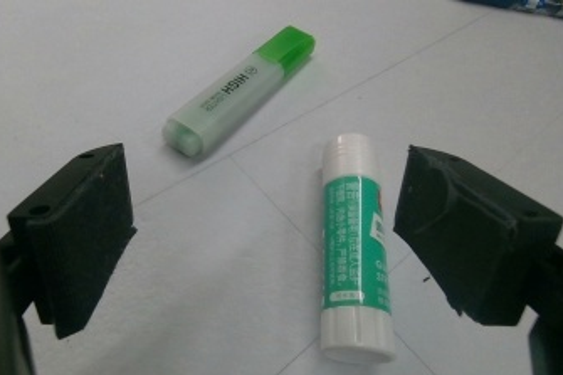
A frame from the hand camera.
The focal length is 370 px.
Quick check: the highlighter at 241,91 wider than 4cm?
no

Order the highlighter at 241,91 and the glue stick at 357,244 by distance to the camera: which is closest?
It's the glue stick.

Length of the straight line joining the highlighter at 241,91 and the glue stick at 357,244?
Approximately 10.4cm.

